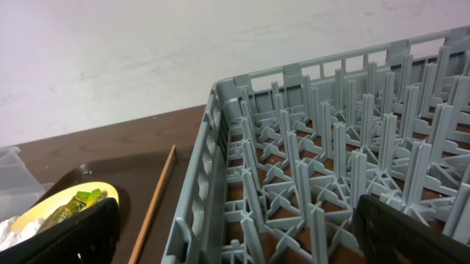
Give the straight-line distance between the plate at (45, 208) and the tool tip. Looks like 419 mm.
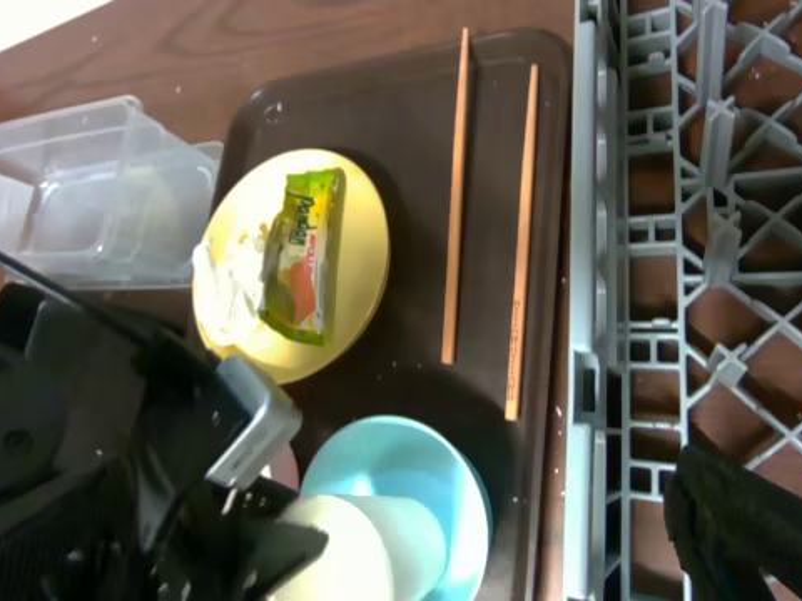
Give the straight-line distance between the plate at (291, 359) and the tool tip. Looks like 313 mm.
